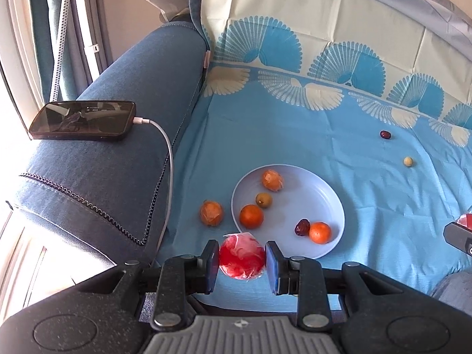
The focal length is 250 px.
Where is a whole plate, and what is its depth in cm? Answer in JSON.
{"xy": [306, 196], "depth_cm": 45.5}
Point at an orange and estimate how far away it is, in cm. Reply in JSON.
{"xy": [251, 216], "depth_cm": 38.7}
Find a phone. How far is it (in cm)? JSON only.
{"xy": [88, 118], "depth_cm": 29.2}
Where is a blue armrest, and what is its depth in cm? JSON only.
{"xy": [99, 193], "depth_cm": 25.6}
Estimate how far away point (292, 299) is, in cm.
34.3
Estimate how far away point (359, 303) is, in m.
0.066
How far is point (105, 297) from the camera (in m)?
0.064
